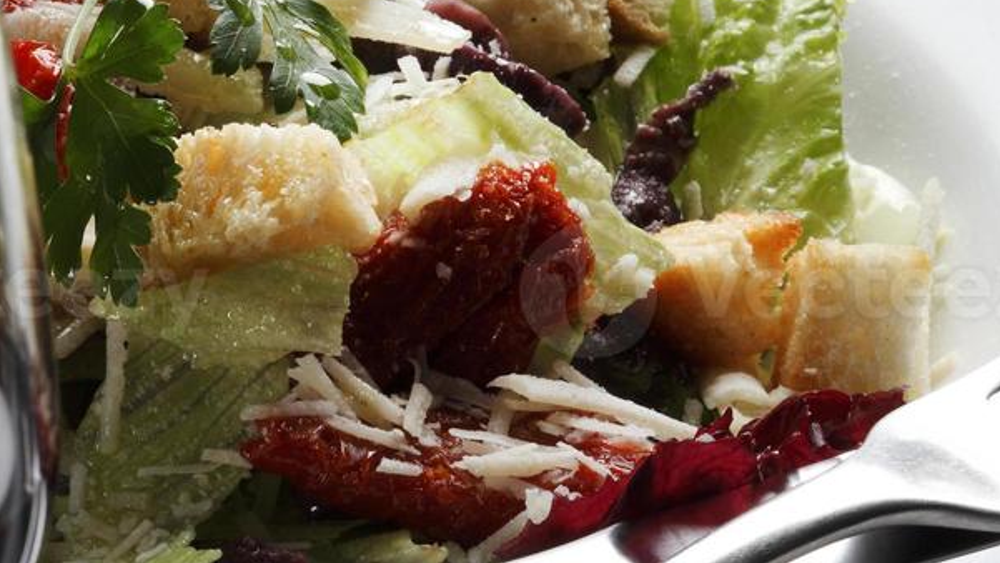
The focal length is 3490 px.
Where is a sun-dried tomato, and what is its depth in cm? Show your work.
Position in the image: (416, 490)
Opposite edges: (245, 457), (616, 490)
Apparent span = √((616 − 245)² + (490 − 457)²) = 372 px
Real span ≈ 4.3 cm
Depth = focal length × real span ÷ apparent span = 3490 × 4.3 ÷ 372 = 40.3 cm
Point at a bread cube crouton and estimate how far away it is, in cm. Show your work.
Position in the image: (260, 199)
Opposite edges: (152, 222), (370, 180)
Apparent span = √((370 − 152)² + (222 − 180)²) = 222 px
Real span ≈ 2.5 cm
Depth = focal length × real span ÷ apparent span = 3490 × 2.5 ÷ 222 = 39.3 cm
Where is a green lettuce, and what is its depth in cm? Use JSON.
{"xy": [172, 442], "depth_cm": 40.5}
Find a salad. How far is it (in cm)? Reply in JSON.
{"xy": [255, 150], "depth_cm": 40.2}
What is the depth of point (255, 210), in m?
0.397
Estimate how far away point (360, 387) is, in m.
0.408
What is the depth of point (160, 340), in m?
0.407
